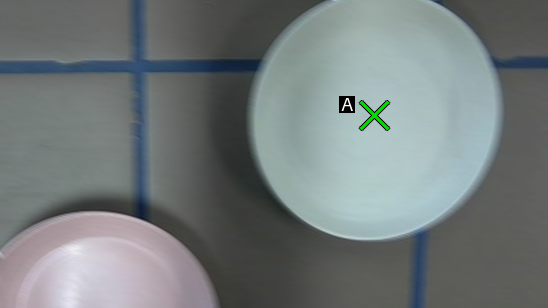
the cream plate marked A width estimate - 0.201 m
